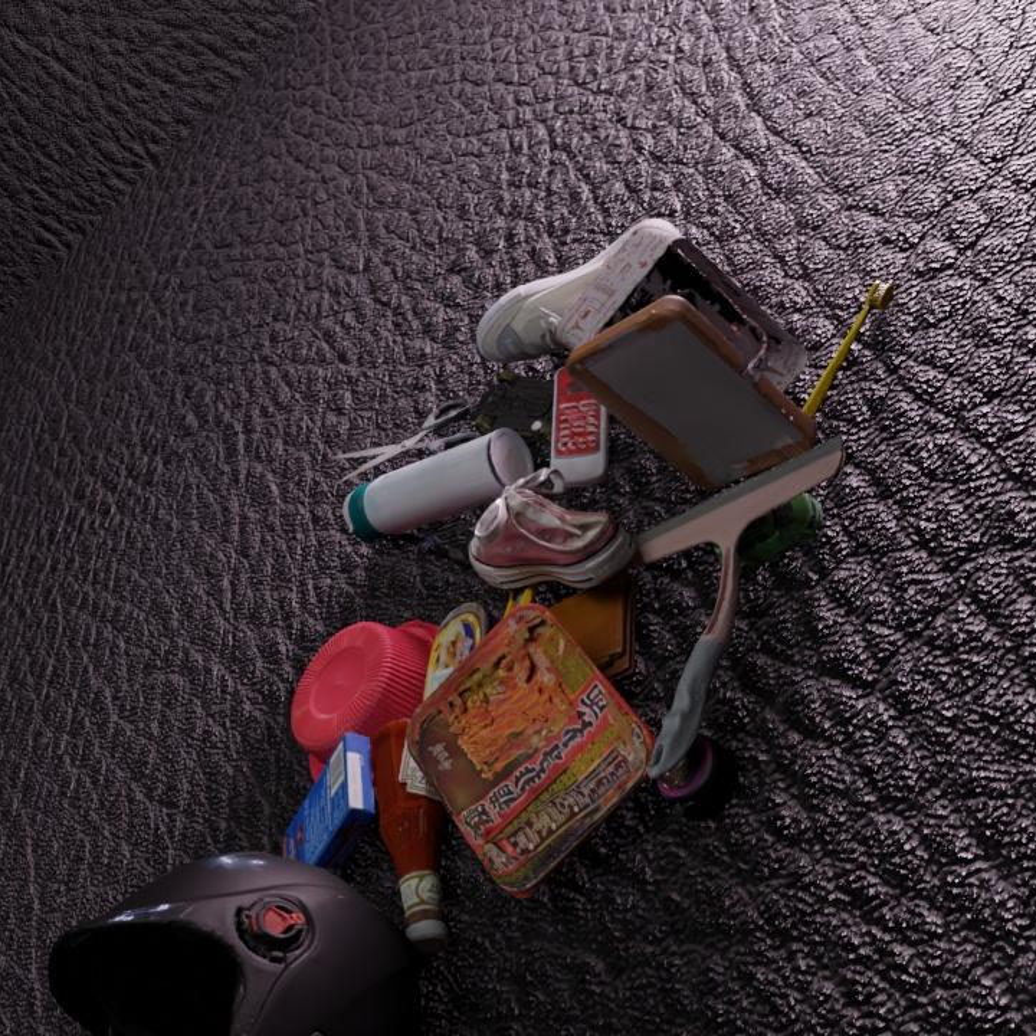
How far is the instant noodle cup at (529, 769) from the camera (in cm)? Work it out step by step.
Edges: (451, 819), (600, 670)
Actual size parallel to the image plane ≈ 16.3 cm
Apparent size = √((600 - 451)² + (819 - 670)²) = 211 px
Focal length ≈ 1320 px
Distance = focal length × actual size / apparent size = 1320 × 16.3 / 211 = 102.0 cm
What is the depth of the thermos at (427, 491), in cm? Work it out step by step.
Edges: (347, 525), (530, 453)
Actual size parallel to the image plane ≈ 20.5 cm
Apparent size = √((530 - 347)² + (525 - 453)²) = 197 px
Distance = focal length × actual size / apparent size = 1320 × 20.5 / 197 = 137.4 cm
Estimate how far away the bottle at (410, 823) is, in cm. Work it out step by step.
Edges: (399, 720), (429, 953)
Actual size parallel to the image plane ≈ 19.7 cm
Apparent size = √((429 - 399)² + (953 - 720)²) = 235 px
Distance = focal length × actual size / apparent size = 1320 × 19.7 / 235 = 110.7 cm
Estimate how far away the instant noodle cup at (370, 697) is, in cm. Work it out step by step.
Edges: (290, 725), (436, 631)
Actual size parallel to the image plane ≈ 16.5 cm
Apparent size = √((436 - 290)² + (725 - 631)²) = 174 px
Distance = focal length × actual size / apparent size = 1320 × 16.5 / 174 = 125.2 cm
